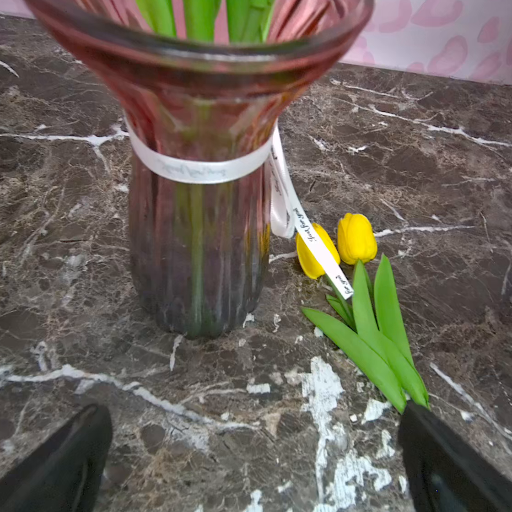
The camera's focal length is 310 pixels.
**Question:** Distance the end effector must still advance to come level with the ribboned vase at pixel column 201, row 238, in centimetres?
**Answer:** Roughly 6.8 centimetres ahead of the tips.

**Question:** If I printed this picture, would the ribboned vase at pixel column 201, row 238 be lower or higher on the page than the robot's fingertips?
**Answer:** The ribboned vase at pixel column 201, row 238 is higher in the picture.

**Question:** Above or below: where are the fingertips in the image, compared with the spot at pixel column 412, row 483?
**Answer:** In the image, the fingertips are above the spot at pixel column 412, row 483.

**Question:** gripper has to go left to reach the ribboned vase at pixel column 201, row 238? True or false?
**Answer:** True.

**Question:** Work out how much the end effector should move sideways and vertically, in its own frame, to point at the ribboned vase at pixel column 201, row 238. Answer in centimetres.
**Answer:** Shift 2.5 centimetres left and 2.6 centimetres up.

